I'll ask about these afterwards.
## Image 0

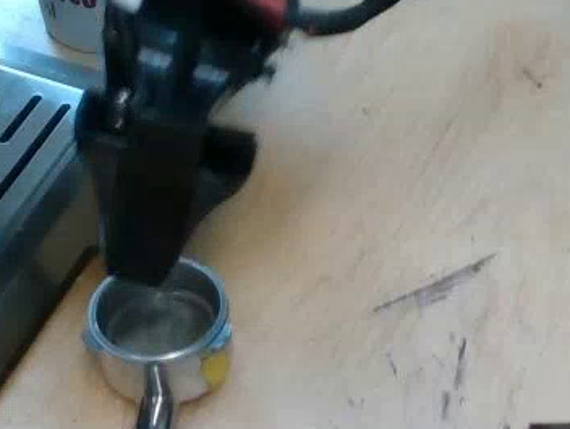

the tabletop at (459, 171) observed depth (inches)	20.2
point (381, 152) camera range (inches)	20.6
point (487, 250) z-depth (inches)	18.8
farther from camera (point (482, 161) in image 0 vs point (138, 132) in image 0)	point (482, 161) in image 0
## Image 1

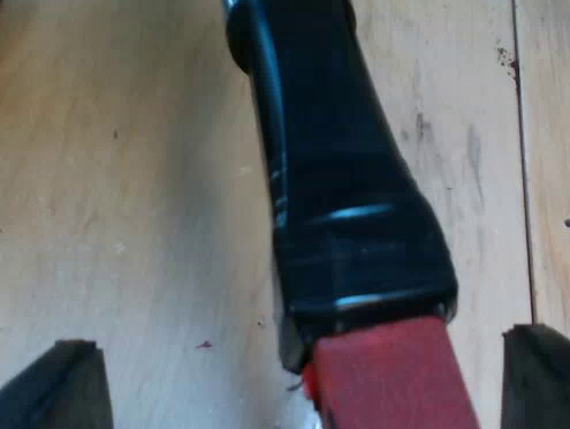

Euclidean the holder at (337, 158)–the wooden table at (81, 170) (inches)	8.0
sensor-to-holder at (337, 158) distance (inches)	4.6
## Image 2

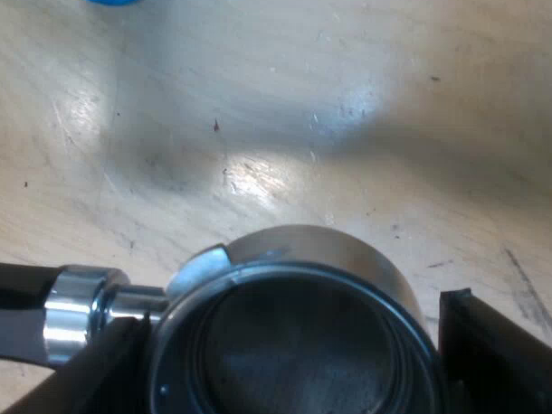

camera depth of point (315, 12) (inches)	9.7
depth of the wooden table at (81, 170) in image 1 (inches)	11.6
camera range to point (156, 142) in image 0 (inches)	11.5
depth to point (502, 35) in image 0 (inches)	23.1
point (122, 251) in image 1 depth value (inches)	10.9
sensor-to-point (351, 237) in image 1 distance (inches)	4.2
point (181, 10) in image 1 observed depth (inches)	13.3
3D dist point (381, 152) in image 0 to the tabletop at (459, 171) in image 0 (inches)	1.6
